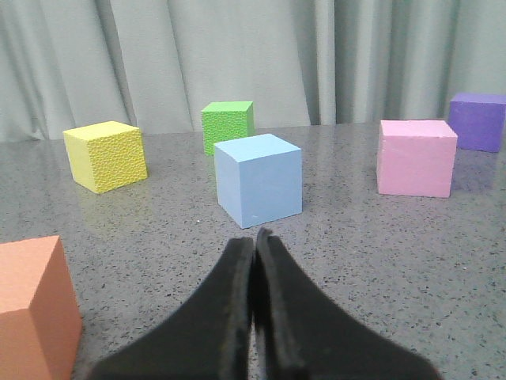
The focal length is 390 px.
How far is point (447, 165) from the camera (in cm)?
35.4
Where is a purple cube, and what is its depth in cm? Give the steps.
Position in the image: (477, 118)
Opposite edges: (474, 149), (478, 93)
Size in pixels = sqrt((478 - 474)^2 + (149 - 93)^2) = 56 px
True size ≈ 7.4 cm
Depth = focal length * true size / size in pixels = 390 * 7.4 / 56 = 51.5 cm
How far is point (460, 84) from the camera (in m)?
0.659
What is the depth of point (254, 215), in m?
0.329
